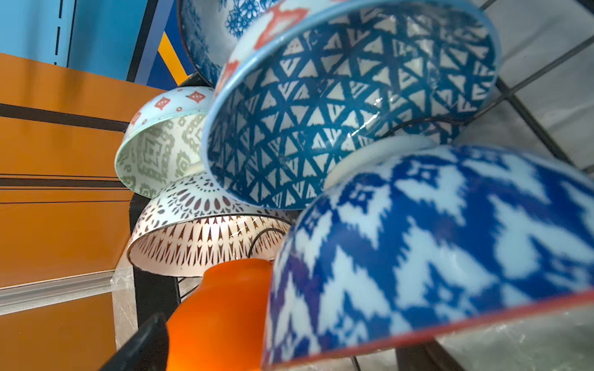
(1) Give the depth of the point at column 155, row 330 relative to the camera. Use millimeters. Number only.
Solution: 84
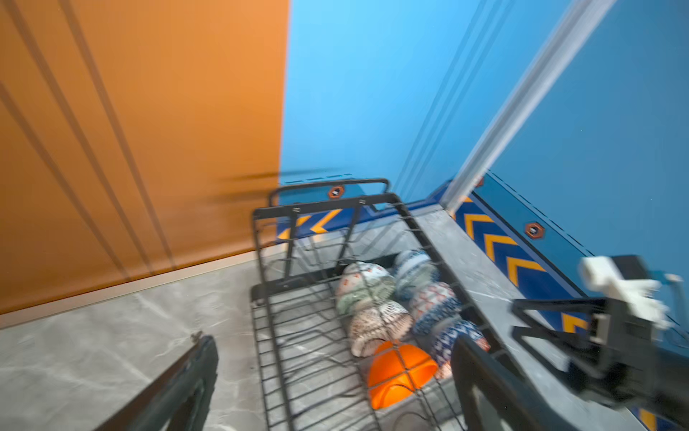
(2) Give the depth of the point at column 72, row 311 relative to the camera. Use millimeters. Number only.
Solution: 384
